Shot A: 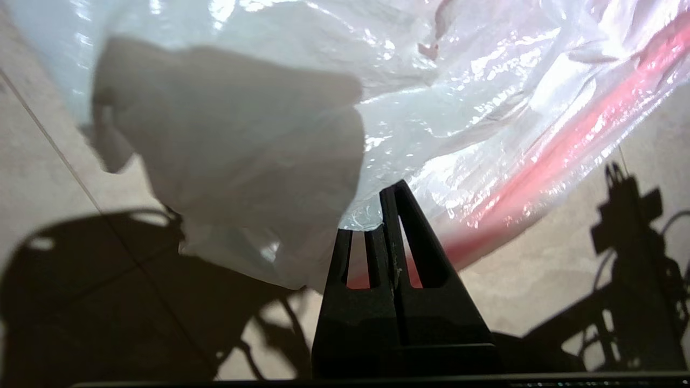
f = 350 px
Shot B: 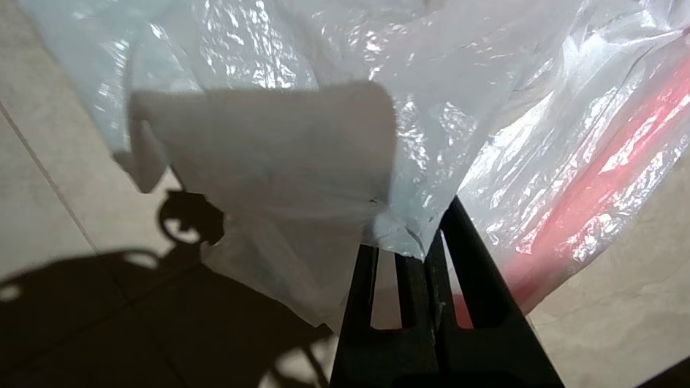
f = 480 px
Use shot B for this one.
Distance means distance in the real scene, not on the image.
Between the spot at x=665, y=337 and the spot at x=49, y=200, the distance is 611 mm.
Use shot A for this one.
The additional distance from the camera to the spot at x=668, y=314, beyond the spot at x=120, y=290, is 214 mm.
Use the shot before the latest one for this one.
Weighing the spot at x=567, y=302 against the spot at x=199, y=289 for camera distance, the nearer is the spot at x=199, y=289.
